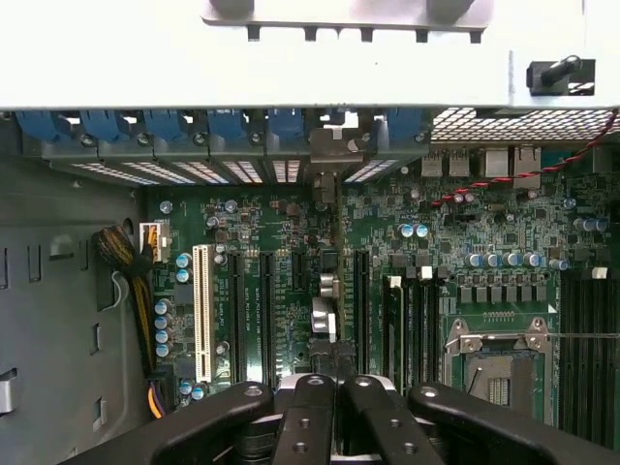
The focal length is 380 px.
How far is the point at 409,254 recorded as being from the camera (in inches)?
9.99

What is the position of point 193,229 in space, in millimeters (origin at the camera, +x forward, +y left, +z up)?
(247, 75, 5)

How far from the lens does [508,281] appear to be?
10.10 inches

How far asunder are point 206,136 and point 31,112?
0.05m

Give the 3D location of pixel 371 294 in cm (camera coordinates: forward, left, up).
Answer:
(25.3, -4.1, -3.8)

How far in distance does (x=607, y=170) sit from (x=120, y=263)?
28.8 cm

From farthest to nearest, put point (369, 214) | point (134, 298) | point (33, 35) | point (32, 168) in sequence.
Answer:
point (369, 214)
point (134, 298)
point (32, 168)
point (33, 35)

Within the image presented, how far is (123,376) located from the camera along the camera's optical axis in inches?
8.62

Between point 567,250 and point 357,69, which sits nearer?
point 357,69

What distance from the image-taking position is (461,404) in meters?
0.10

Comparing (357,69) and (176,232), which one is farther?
(176,232)

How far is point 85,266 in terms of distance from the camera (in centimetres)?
18.2

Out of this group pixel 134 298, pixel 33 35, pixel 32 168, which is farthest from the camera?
pixel 134 298

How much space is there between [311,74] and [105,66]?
53 mm

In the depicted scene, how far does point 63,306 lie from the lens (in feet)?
0.53

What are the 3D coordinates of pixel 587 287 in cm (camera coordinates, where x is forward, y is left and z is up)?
(25.8, -19.1, -3.4)

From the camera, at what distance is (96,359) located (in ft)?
0.62

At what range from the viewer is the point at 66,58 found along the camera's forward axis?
0.10 m

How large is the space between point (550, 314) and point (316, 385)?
22.3 centimetres

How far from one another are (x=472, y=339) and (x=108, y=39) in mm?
254

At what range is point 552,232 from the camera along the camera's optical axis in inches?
10.18

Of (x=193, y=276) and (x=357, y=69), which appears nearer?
(x=357, y=69)

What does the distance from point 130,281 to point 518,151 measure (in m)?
0.24
